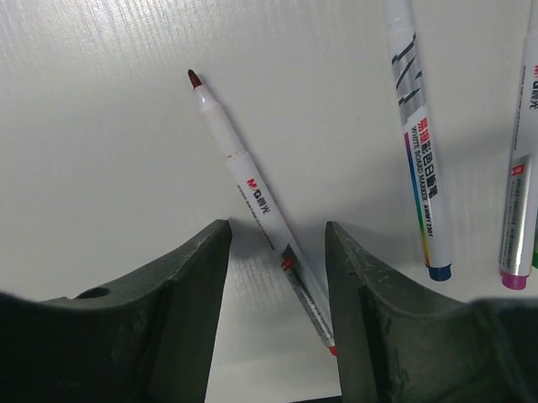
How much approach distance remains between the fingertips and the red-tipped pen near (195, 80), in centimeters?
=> 3.2 cm
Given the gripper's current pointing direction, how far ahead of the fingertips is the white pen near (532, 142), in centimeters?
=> 1.7 cm
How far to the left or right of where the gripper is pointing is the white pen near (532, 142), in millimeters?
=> 88 mm to the right
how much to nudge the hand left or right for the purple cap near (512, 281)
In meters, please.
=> 0.091 m to the right
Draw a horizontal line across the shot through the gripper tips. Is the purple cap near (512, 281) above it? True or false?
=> false
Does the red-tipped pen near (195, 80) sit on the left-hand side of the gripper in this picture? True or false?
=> true
